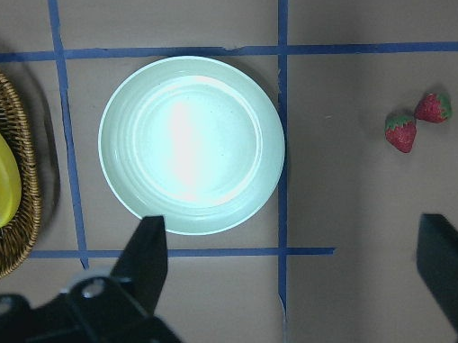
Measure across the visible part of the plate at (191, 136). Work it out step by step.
Actual size ≈ 19.9 cm
Opposite edges: (106, 105), (276, 183)
Size in the image = √((276 - 106)² + (183 - 105)²) = 187 px
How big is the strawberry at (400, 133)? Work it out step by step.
Actual size ≈ 3.7 cm
Opposite edges: (400, 115), (400, 150)
Size in the image = 150 - 115 = 35 px
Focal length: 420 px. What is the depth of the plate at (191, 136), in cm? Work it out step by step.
Distance from the camera = focal length × actual size / size in the image = 420 × 19.9 / 187 = 44.7 cm
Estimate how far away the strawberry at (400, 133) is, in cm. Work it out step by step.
Distance from the camera = focal length × actual size / size in the image = 420 × 3.7 / 35 = 44.4 cm
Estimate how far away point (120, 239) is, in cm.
50.1
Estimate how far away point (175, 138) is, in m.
0.464
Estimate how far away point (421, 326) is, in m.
0.530
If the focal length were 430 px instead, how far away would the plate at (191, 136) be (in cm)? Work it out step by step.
Distance from the camera = focal length × actual size / size in the image = 430 × 19.9 / 187 = 45.8 cm
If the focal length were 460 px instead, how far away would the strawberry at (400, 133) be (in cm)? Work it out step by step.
Distance from the camera = focal length × actual size / size in the image = 460 × 3.7 / 35 = 48.6 cm
